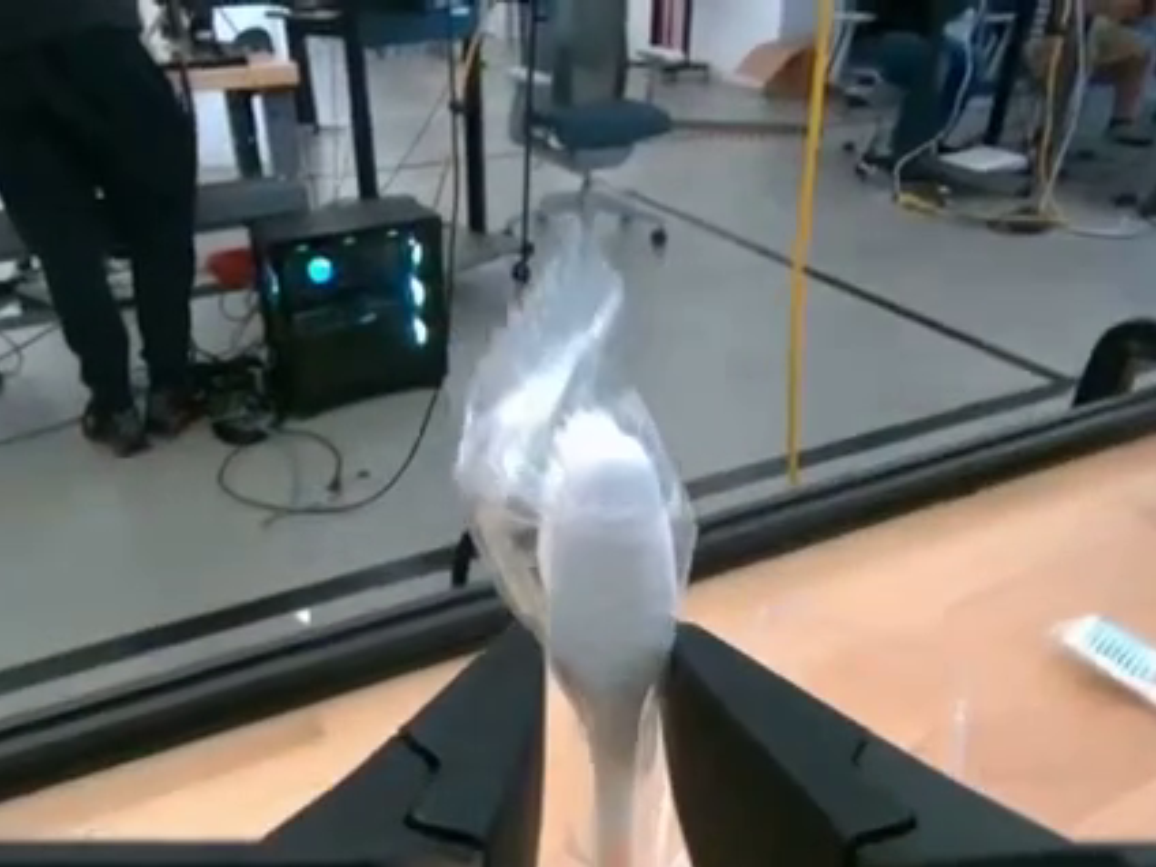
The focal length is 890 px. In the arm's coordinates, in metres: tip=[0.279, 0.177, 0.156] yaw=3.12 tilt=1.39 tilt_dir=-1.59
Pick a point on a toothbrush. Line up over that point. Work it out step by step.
Toothbrush: pixel (1111, 650)
Where the gripper would land: (596, 653)
Gap right in the picture ≈ 0.222 m
Gap up in the picture ≈ 0.178 m
Picture right, in the arm's axes = (cos(yaw), sin(yaw)) = (cos(3.12), sin(3.12)) = (-1.000, 0.022)
Picture up, in the arm's axes = (-sin(yaw), cos(yaw)) = (-0.022, -1.000)
Move = gap right * picture right + gap up * picture up = 0.222 * (-1.000, 0.022) + 0.178 * (-0.022, -1.000) = (-0.226, -0.173) m
Target = tip + move = (0.279, 0.177) + (-0.226, -0.173) = (0.053, 0.004) m
Distance to move = sqrt((-0.226)^2 + (-0.173)^2) = 0.285 m
Already lined up (within 0.02 m)? 0.285 >= 0.02, so no
